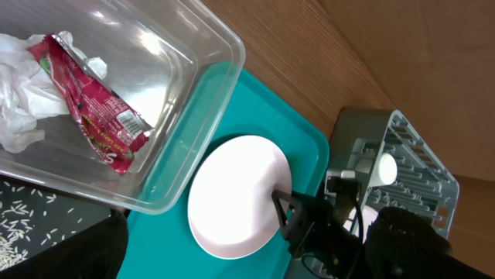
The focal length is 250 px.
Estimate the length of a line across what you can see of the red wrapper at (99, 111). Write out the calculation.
True span ~ 12.7 cm
Opposite edges: (42, 42), (133, 153)
Apparent span = sqrt((133 - 42)**2 + (153 - 42)**2) = 144 px
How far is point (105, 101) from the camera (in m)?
0.246
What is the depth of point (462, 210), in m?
0.896
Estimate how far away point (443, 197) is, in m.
0.726
